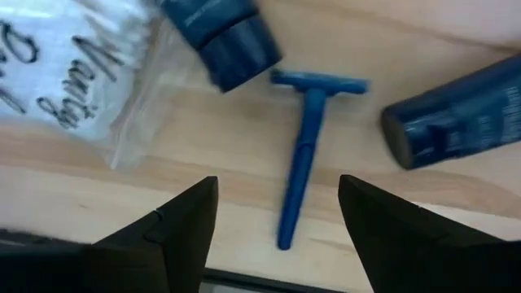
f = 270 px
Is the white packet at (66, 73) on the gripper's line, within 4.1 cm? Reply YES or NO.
NO
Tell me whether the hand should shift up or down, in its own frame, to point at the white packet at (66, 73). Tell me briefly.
Shift up.
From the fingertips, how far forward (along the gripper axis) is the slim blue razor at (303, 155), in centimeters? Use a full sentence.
In the gripper's forward direction, the gap from the tips to the slim blue razor at (303, 155) measures 3.0 cm.
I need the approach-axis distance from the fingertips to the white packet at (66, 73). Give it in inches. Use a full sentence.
Only counting the approach direction, the white packet at (66, 73) is forward of the fingertip plane by 0.5 in.
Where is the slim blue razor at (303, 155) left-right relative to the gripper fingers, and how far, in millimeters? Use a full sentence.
For the fingers to line up with the slim blue razor at (303, 155), the hand should shift 11 mm right.
